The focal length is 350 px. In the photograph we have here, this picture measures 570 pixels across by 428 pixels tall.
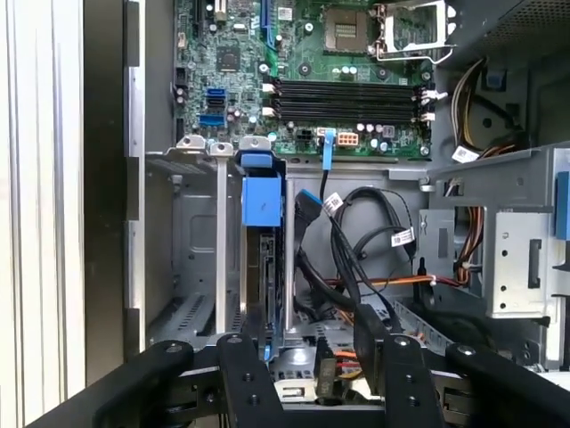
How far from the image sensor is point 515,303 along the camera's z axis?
0.201 meters

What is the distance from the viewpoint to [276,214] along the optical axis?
0.193 metres

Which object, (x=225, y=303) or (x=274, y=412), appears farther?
(x=225, y=303)

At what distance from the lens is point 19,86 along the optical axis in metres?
0.328

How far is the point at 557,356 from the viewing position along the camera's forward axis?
0.675ft

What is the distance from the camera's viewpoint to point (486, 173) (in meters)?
0.260

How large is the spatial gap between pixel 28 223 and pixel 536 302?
16.41 inches

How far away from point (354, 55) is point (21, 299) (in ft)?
1.298

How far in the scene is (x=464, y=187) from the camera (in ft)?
0.955

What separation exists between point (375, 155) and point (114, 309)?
0.261 m

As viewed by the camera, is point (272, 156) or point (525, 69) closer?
point (272, 156)

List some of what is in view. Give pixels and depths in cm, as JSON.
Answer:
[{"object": "disk", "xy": [265, 267], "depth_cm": 19.8}]

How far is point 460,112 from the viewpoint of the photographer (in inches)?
13.64

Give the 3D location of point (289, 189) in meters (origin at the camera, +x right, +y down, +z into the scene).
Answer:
(0.002, -0.016, 0.202)

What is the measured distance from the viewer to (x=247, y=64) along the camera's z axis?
328 millimetres

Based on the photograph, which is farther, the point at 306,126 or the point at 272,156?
the point at 306,126

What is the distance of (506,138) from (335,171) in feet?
0.593

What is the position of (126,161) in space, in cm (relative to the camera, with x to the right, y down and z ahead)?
(-7.9, -2.8, 17.5)
